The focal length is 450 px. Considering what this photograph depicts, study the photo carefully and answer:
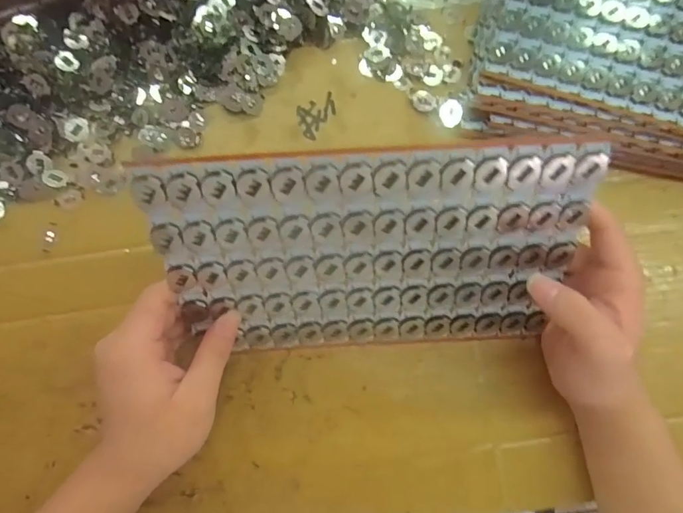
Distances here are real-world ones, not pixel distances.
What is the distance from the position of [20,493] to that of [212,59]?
1.173ft

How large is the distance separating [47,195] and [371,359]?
29.0 centimetres

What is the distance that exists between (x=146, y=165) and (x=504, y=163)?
185 millimetres

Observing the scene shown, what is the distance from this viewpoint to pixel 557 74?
0.332 meters

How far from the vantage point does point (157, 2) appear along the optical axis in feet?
1.281

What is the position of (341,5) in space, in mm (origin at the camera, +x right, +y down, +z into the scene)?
(1, -215, 391)

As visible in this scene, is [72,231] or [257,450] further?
[72,231]

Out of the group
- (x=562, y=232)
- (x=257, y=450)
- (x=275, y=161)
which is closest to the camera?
(x=275, y=161)

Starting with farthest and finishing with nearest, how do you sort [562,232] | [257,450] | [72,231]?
1. [72,231]
2. [257,450]
3. [562,232]

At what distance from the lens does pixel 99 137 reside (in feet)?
1.249

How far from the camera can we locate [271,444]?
0.319 meters

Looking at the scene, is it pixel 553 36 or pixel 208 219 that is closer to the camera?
pixel 208 219

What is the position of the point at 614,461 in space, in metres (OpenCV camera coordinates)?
(0.171, 0.128, 0.267)

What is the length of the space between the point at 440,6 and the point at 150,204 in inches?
12.56

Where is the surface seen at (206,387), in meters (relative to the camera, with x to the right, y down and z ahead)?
(-0.084, 0.083, 0.284)

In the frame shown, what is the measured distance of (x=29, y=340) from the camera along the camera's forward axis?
34.9 cm

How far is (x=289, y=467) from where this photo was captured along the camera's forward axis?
31.6 centimetres

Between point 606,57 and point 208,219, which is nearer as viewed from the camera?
point 208,219

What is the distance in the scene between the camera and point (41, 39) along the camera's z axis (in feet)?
1.256

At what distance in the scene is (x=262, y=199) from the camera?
0.244 m

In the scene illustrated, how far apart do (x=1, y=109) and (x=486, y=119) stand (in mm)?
381

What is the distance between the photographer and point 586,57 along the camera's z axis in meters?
0.336

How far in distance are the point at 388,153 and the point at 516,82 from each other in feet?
0.554
